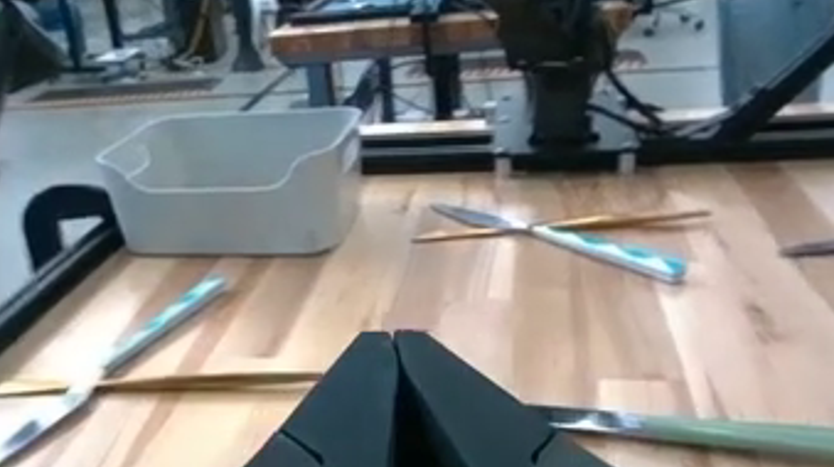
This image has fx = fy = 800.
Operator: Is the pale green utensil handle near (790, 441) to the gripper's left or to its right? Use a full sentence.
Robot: With the gripper as reference, the pale green utensil handle near (790, 441) sits to the right.
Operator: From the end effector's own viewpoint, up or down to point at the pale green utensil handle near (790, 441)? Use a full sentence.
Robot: For the jaws to point directly at the pale green utensil handle near (790, 441), the camera frame direction is down.
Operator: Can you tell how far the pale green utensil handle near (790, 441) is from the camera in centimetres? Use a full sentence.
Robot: The scene depth at the pale green utensil handle near (790, 441) is 34.0 centimetres.
